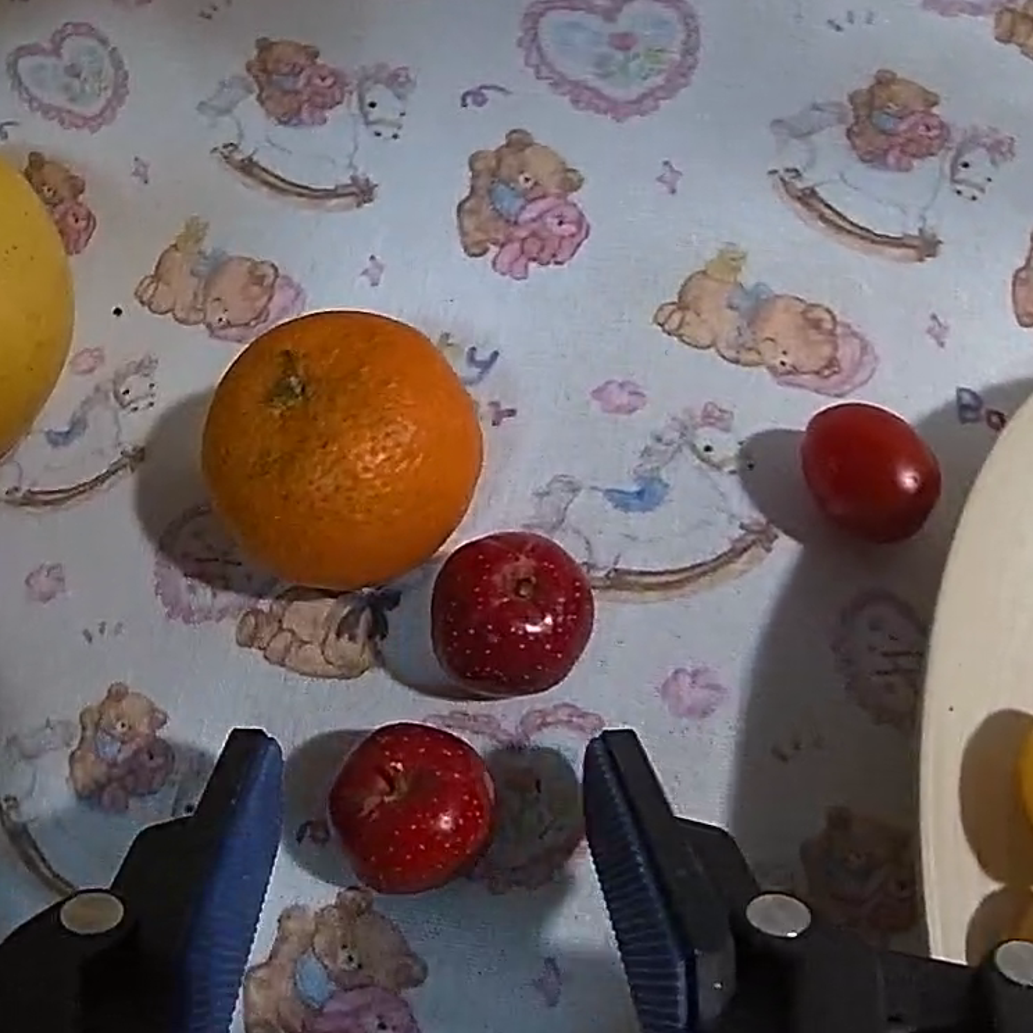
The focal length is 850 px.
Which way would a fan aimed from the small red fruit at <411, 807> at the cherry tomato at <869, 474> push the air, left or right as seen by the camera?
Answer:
right
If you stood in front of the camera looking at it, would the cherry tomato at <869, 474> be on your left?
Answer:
yes
